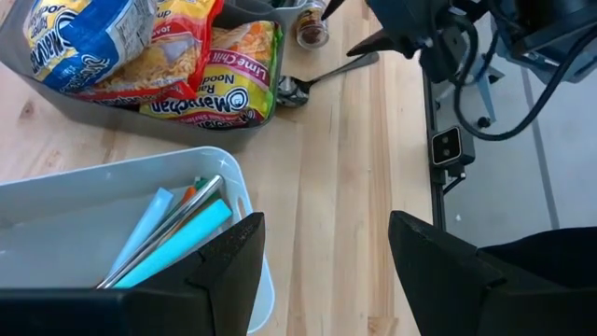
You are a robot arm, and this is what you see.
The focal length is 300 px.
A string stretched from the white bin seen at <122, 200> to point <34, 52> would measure 0.13 metres.
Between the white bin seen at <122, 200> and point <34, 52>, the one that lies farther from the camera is the white bin seen at <122, 200>.
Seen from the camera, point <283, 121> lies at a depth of 0.35 metres.
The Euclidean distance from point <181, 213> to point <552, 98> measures 2.78 metres.
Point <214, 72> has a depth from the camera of 0.26 metres.
